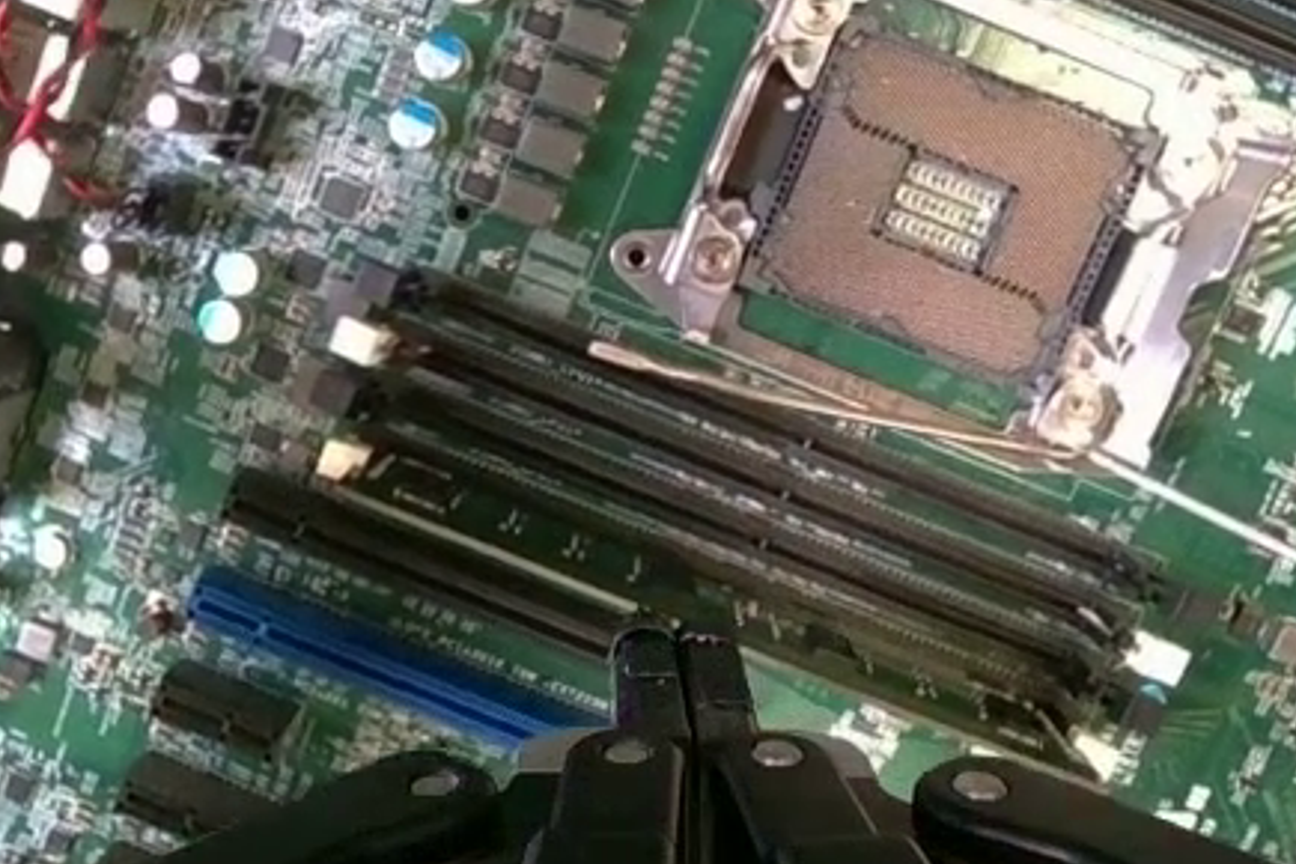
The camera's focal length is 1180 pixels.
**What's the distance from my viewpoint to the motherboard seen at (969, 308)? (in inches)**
That's 8.2 in.

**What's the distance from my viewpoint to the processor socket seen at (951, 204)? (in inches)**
That's 8.1 in.

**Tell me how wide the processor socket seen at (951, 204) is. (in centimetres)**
About 5.7 cm.

